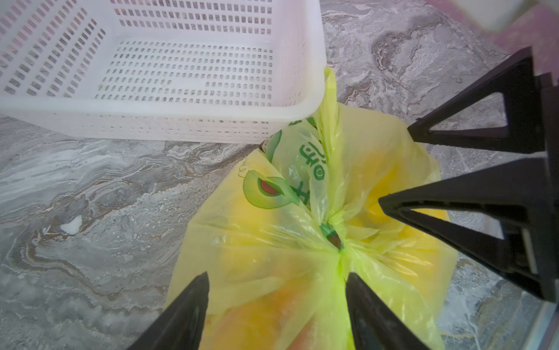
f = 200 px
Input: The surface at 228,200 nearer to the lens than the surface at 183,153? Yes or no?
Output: Yes
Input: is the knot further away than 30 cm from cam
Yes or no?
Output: No
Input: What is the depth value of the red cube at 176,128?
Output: I don't see the red cube anywhere in the frame.
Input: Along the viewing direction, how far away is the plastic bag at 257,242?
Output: That's 12.4 cm.
